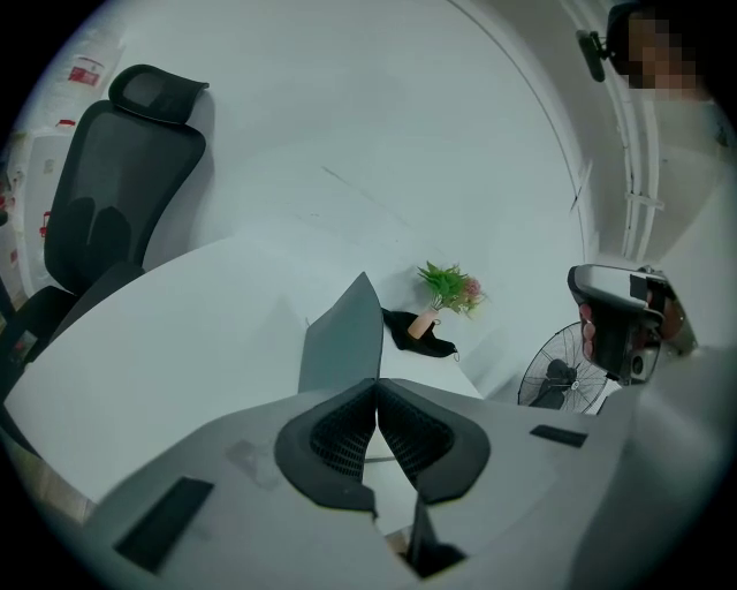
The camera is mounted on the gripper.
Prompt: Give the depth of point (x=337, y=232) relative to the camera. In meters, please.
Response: 0.514 meters

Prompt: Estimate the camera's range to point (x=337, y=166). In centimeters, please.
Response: 42.9 centimeters

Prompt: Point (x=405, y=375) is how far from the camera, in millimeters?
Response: 373 millimeters

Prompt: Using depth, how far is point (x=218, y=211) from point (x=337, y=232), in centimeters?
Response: 37.6 centimeters

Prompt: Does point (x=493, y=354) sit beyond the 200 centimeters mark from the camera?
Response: No

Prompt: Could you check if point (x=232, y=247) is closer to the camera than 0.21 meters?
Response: No

